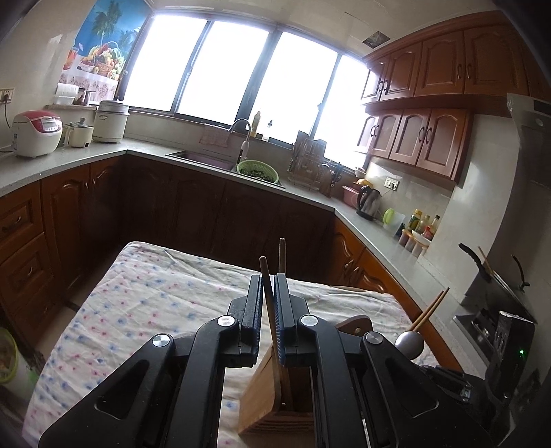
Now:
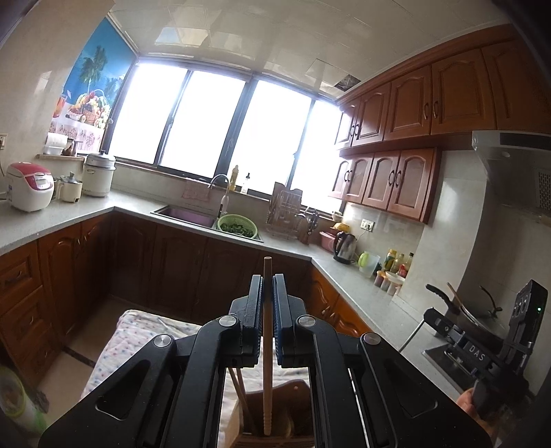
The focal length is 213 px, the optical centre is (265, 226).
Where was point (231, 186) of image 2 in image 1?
[252, 132]
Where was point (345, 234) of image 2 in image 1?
[370, 189]
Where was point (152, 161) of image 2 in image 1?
[168, 108]
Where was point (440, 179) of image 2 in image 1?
[472, 141]
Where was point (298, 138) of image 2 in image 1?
[323, 90]
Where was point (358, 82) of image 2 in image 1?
[387, 40]
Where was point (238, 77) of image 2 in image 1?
[261, 27]
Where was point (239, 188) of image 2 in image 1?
[260, 136]
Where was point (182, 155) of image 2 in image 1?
[201, 102]
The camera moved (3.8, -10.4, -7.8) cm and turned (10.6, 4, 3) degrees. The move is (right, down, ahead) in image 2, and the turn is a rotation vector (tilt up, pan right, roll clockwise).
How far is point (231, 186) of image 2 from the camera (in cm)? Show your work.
In image 1: (252, 132)
Lens distortion: too large to triangulate
Depth by eye ≈ 181.4 cm
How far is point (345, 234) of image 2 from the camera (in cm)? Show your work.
In image 1: (370, 189)
Lens distortion: too large to triangulate
Depth by eye ≈ 154.4 cm
